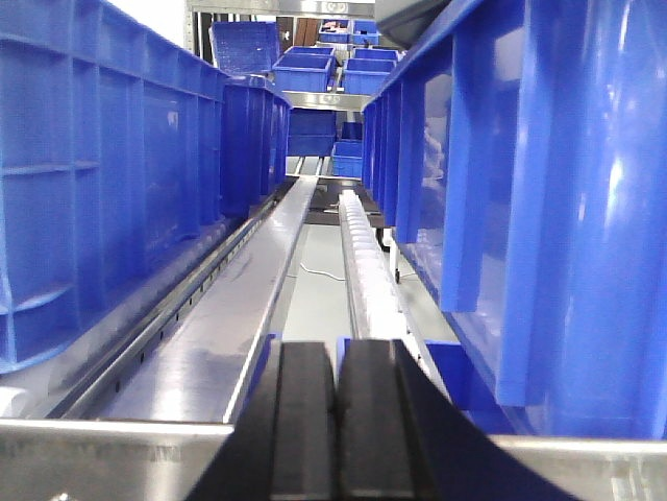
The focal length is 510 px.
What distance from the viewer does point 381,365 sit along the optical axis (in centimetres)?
9.7

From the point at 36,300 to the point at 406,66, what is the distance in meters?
0.299

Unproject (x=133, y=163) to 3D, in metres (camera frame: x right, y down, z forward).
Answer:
(-0.120, -0.043, 0.316)

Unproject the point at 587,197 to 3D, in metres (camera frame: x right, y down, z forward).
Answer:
(0.080, -0.011, 0.163)

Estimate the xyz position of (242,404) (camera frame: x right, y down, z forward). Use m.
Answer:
(-0.037, 0.070, 0.215)

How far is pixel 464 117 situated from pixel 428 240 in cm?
13.1

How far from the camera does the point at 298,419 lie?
0.271ft

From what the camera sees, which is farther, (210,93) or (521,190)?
(210,93)

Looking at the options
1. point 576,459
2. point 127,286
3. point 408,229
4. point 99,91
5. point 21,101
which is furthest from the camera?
point 408,229

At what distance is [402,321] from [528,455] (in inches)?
6.27

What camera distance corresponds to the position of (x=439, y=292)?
11.30 inches

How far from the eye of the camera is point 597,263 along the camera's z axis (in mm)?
165

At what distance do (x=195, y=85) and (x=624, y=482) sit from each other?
0.409 m

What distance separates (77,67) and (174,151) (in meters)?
0.161

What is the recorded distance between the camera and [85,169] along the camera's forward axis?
0.853ft

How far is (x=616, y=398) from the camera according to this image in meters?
0.177

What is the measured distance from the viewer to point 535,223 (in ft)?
0.616

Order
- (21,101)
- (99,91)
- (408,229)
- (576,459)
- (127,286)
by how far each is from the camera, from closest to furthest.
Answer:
(576,459) < (21,101) < (99,91) < (127,286) < (408,229)

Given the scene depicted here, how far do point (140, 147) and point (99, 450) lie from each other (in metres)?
0.194

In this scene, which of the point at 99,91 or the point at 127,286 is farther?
the point at 127,286

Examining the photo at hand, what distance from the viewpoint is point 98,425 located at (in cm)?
18.7

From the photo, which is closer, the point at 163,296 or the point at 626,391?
the point at 626,391

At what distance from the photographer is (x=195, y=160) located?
470 mm
